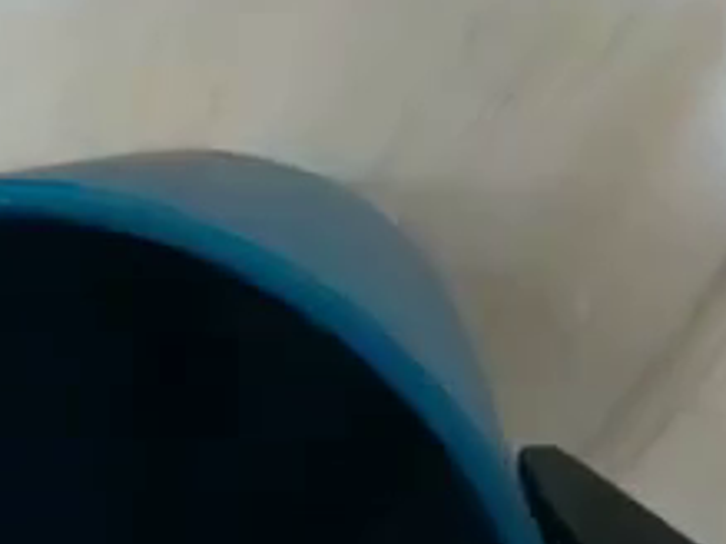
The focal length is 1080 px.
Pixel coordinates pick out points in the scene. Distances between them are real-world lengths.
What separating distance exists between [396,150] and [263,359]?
0.126 feet

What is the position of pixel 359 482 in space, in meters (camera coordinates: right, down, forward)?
(0.000, 0.032, 0.161)

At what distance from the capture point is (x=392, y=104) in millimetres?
167

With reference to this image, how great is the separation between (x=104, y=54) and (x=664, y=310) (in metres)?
0.10

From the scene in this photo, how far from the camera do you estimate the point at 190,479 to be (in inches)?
6.40

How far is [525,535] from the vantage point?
7.4 cm

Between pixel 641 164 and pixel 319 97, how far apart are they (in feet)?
0.17

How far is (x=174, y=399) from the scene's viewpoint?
0.16m

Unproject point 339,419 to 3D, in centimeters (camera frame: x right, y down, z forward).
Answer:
(-0.3, 2.2, 16.1)

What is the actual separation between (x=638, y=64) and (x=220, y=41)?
64 mm

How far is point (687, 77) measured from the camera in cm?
16.0

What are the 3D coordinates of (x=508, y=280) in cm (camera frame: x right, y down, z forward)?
(2.3, 0.1, 17.0)

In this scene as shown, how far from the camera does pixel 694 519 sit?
17.3 centimetres

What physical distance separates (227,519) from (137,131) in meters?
0.06

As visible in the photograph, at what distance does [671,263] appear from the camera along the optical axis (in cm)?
16.6

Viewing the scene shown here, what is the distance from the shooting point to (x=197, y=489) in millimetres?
163

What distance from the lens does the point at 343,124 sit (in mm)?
169
